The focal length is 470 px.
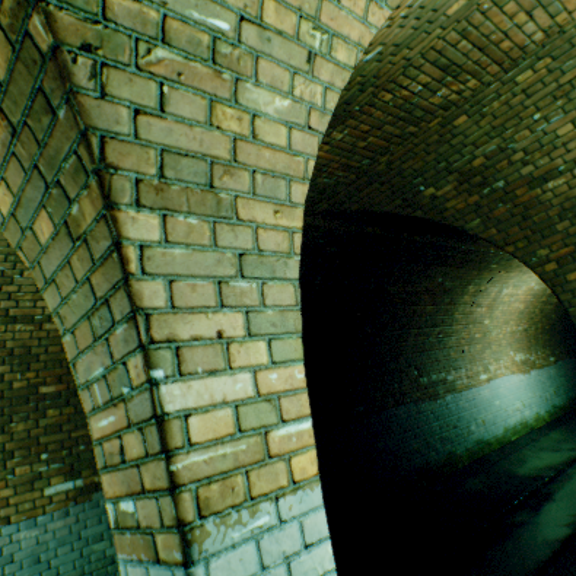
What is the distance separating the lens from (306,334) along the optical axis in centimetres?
795

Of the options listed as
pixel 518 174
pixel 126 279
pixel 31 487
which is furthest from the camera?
pixel 31 487

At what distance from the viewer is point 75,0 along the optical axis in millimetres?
1235

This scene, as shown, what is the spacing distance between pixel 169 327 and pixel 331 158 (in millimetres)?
3517

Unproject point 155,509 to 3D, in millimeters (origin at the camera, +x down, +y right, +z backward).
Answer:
(595, -346, -1274)

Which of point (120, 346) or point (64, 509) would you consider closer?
point (120, 346)

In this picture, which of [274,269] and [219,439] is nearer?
[219,439]

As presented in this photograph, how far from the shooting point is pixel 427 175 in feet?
15.9

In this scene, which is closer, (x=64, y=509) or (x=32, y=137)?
(x=32, y=137)

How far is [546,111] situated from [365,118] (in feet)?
5.42

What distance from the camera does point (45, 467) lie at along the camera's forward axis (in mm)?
5426

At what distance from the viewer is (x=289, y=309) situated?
159 cm

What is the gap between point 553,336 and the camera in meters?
15.5

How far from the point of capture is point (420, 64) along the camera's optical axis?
11.3 feet

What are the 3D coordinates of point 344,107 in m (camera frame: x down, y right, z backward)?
(-1.42, 0.47, -3.71)

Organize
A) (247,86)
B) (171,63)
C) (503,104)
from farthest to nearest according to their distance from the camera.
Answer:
(503,104) → (247,86) → (171,63)

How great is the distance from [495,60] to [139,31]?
3.20 meters

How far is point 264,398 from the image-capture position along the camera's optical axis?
4.71 feet

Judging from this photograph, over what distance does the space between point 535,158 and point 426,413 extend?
684 centimetres

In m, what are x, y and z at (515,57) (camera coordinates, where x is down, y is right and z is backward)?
(-1.81, 1.81, -3.57)

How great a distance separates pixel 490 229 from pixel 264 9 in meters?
4.26

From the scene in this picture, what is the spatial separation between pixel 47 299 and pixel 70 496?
469 cm

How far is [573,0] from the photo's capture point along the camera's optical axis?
3109 mm
